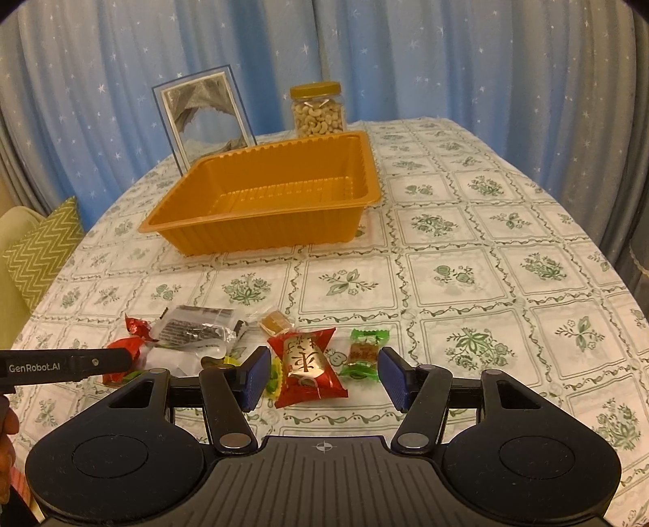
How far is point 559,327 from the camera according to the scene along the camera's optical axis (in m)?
0.194

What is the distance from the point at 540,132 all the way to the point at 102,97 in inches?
53.82

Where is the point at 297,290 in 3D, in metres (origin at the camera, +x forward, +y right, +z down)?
(0.279, -0.025, 0.009)

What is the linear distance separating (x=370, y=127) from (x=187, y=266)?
0.556 m

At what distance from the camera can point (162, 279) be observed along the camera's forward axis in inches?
12.77

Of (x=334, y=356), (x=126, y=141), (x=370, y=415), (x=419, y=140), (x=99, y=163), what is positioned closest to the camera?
(x=370, y=415)

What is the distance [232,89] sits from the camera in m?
0.520

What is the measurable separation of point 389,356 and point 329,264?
188 millimetres

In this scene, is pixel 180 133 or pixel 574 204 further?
pixel 574 204

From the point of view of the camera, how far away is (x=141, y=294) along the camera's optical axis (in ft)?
1.012

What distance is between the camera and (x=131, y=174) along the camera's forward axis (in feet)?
2.846

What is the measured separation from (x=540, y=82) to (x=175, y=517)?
101.2 cm

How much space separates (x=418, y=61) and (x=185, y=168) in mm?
639

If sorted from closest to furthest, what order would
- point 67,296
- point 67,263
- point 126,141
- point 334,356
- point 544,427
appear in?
point 544,427 < point 334,356 < point 67,296 < point 67,263 < point 126,141

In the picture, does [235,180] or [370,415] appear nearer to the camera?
[370,415]

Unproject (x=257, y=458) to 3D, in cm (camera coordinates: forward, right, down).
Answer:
(5.1, -1.3, 3.5)

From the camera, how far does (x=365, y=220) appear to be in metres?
0.350

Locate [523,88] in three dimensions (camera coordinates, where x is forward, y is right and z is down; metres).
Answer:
(0.612, 0.586, -0.565)

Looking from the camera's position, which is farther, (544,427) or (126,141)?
(126,141)

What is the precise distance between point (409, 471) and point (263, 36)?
3.086 feet

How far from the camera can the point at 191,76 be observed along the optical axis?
1.522 ft

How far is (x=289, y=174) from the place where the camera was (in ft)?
1.440

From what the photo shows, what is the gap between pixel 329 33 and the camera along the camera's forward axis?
0.577m
